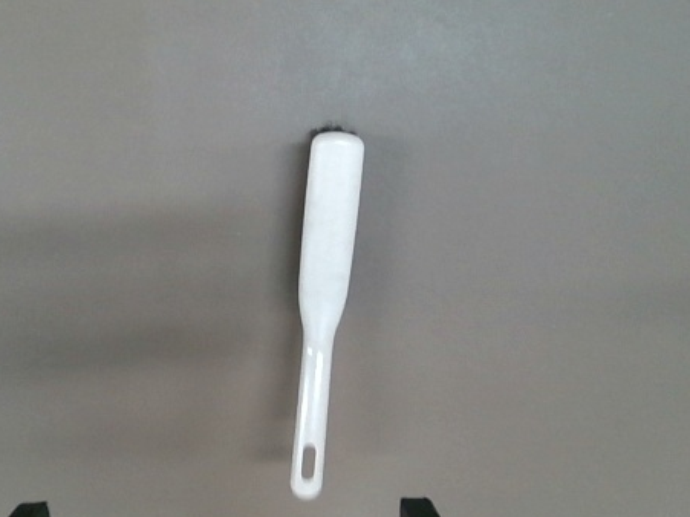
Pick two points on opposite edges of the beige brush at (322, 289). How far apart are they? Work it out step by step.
Physical size ≈ 29.5 cm
Endpoints: (302, 499), (338, 132)
Size in the image = √((338 − 302)² + (499 − 132)²) = 369 px
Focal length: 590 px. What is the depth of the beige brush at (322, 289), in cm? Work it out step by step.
Distance from the camera = focal length × physical size / size in the image = 590 × 29.5 / 369 = 47.2 cm
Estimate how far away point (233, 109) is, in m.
0.47
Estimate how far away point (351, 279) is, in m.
0.51
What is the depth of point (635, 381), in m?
0.53
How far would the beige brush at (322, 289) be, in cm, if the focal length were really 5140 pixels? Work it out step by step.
Distance from the camera = focal length × physical size / size in the image = 5140 × 29.5 / 369 = 410.9 cm
